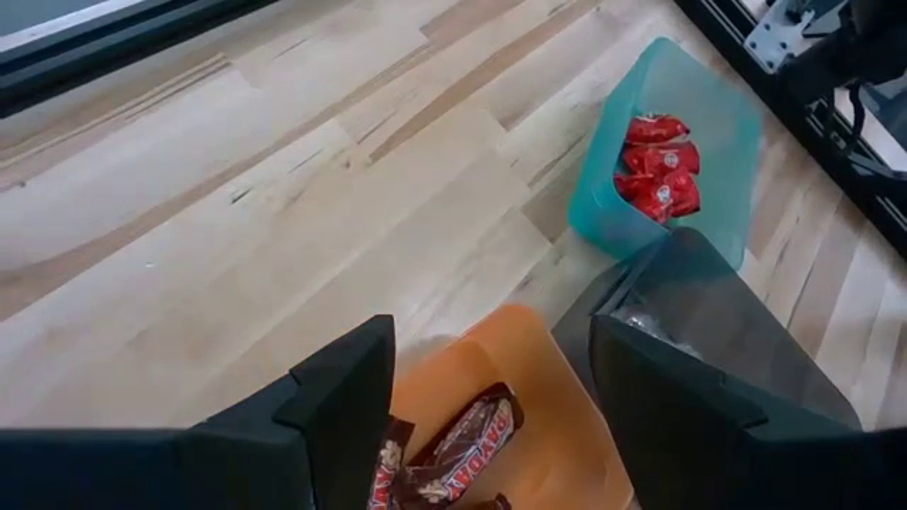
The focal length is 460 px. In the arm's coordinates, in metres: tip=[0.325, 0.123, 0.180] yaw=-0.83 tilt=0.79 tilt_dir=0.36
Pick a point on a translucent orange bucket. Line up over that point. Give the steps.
Translucent orange bucket: pixel (488, 347)
Going straight down, the gripper lands at: (364, 398)
Error right in the image ≈ 0.081 m
Error up in the image ≈ 0.035 m
Image right, in the arm's axes = (cos(yaw), sin(yaw)) = (cos(-0.83), sin(-0.83)) = (0.675, -0.738)
Image up, in the arm's axes = (-sin(yaw), cos(yaw)) = (0.738, 0.675)
Move = error right × image right + error up × image up = 0.081 × (0.675, -0.738) + 0.035 × (0.738, 0.675) = (0.081, -0.036) m
Goal = tip + move = (0.325, 0.123) + (0.081, -0.036) = (0.406, 0.087) m
Distance to move = √(0.081² + (-0.036)²) = 0.089 m
Lined up before moving (within 0.02 m)? 0.089 ≥ 0.02, so no
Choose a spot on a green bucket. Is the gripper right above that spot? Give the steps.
Green bucket: pixel (726, 149)
Going straight down, the gripper lands at: (364, 398)
Error right in the image ≈ 0.313 m
Error up in the image ≈ 0.228 m
Image right, in the arm's axes = (cos(yaw), sin(yaw)) = (cos(-0.83), sin(-0.83)) = (0.675, -0.738)
Image up, in the arm's axes = (-sin(yaw), cos(yaw)) = (0.738, 0.675)
Move = error right × image right + error up × image up = 0.313 × (0.675, -0.738) + 0.228 × (0.738, 0.675) = (0.380, -0.077) m
Goal = tip + move = (0.325, 0.123) + (0.380, -0.077) = (0.705, 0.046) m
Distance to move = √(0.380² + (-0.077)²) = 0.388 m
Lined up (within 0.02 m)? 0.388 ≥ 0.02, so no
